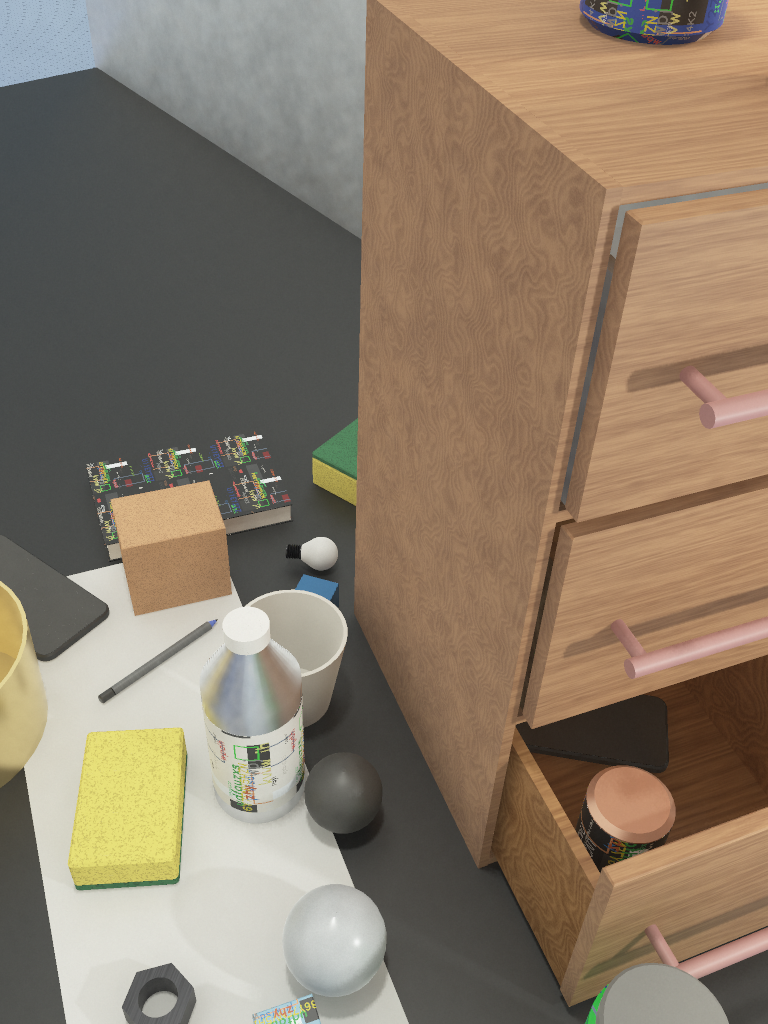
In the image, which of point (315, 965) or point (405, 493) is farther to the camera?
point (405, 493)

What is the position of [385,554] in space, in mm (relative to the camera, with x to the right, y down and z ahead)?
(1, 32, 773)

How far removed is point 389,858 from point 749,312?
18.49 inches

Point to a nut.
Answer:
(156, 984)

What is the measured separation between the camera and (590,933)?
591 millimetres

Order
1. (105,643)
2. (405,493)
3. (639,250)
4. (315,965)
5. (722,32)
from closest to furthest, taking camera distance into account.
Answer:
(639,250), (722,32), (315,965), (405,493), (105,643)

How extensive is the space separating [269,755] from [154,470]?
40.3cm

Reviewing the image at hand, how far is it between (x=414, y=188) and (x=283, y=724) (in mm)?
353

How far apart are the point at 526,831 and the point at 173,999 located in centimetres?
25.1

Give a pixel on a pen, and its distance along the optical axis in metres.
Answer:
(155, 661), 0.849 metres

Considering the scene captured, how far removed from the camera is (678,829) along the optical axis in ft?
2.448

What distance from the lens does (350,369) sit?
1187 millimetres

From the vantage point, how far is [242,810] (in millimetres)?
739

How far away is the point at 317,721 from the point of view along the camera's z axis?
0.819 meters

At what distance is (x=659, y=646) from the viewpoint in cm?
59.8

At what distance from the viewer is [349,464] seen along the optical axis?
3.268 ft

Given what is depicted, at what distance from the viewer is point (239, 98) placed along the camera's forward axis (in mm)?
1536

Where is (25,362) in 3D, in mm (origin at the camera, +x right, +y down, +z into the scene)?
(-413, -172, 1176)
